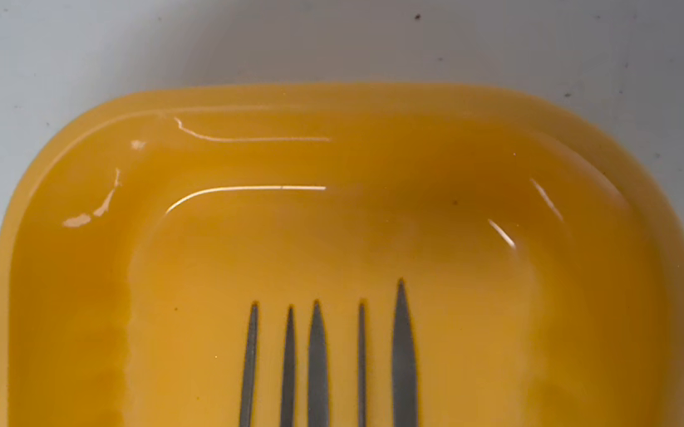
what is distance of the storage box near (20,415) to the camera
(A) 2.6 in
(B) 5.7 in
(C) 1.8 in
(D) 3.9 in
(B) 5.7 in
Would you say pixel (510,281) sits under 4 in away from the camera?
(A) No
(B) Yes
(A) No
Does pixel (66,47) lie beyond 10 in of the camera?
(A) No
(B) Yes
(A) No
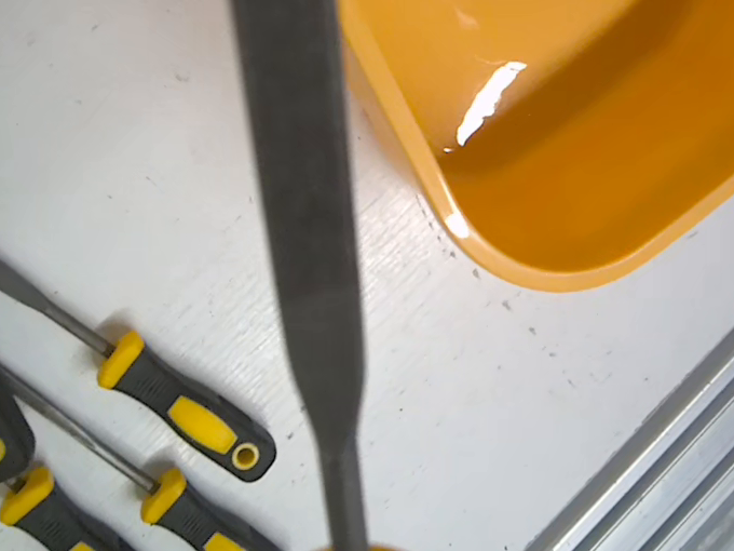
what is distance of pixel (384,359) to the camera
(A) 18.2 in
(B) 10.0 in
(B) 10.0 in
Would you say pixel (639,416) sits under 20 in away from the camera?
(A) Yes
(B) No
(A) Yes
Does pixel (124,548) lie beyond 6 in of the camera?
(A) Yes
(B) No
(A) Yes
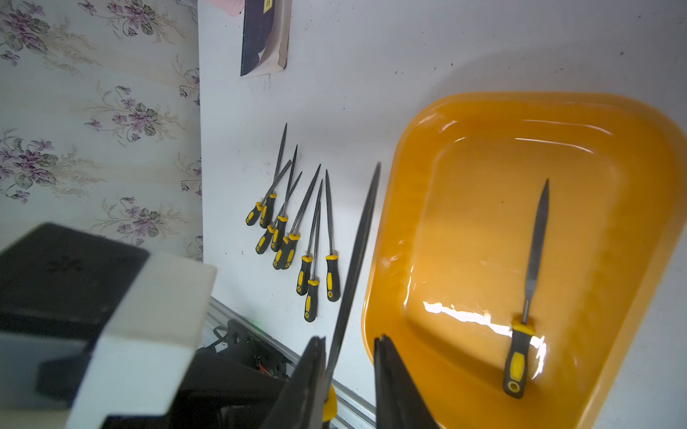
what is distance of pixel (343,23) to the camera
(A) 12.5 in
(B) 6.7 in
(A) 12.5 in
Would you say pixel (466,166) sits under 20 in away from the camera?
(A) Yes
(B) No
(A) Yes
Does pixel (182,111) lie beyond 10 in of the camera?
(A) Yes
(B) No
(A) Yes
